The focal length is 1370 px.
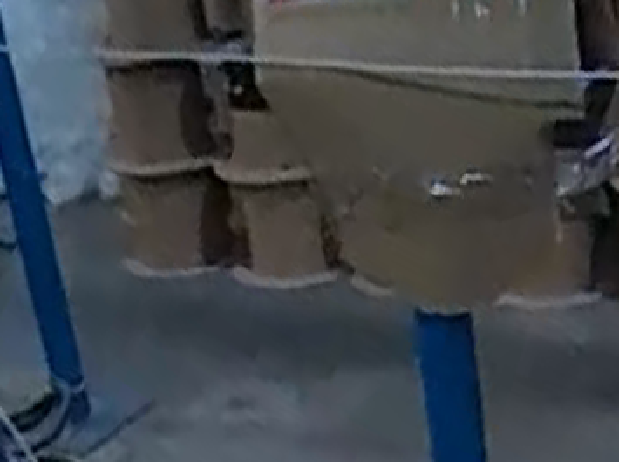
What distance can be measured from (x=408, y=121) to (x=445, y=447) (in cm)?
48.6

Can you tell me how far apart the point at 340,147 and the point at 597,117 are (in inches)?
10.08

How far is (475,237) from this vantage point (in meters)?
1.36

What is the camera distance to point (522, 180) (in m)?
1.31

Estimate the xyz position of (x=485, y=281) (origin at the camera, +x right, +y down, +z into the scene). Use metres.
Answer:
(0.182, 0.052, 1.404)

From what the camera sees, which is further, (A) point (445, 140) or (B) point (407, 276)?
(B) point (407, 276)

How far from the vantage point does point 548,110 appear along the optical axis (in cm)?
129.9

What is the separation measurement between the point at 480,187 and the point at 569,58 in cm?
15.5

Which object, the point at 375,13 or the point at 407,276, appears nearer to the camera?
the point at 375,13

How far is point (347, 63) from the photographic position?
52.23 inches

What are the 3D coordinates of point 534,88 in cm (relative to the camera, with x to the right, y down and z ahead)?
(21.2, -13.5, 128.4)

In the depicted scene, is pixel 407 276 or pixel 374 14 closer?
pixel 374 14

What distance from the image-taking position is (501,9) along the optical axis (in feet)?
4.22

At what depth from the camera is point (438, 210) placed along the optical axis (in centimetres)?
135.7

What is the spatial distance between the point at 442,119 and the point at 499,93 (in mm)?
64

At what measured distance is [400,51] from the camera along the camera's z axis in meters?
1.29

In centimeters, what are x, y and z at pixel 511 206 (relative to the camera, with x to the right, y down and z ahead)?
(19.6, -2.4, 131.9)

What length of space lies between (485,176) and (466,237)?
7.6 cm

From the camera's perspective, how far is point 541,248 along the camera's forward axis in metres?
1.33

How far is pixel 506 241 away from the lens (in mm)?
1337

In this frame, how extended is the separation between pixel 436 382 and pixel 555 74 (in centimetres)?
52.9
